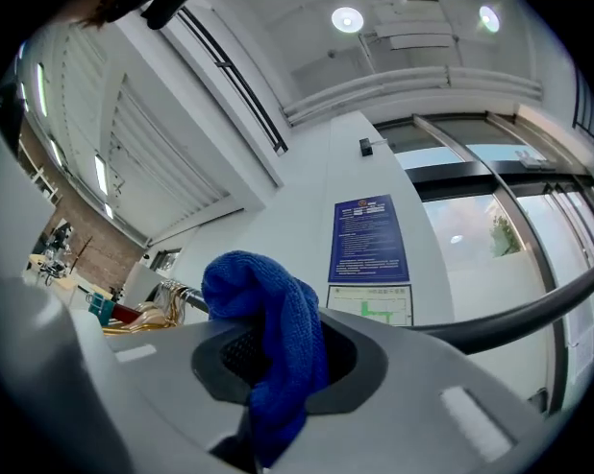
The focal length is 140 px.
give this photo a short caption fisheye view of a bright indoor space
Is the distance from the camera to pixel (177, 201) smaller than the distance from the camera to the blue cloth seen at (272, 349)? Answer in JSON. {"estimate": false}
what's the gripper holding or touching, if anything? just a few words a fuzzy blue cloth
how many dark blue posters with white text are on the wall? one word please one
Depth to pixel (189, 171), please. Use m. Answer in JSON. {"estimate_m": 1.30}
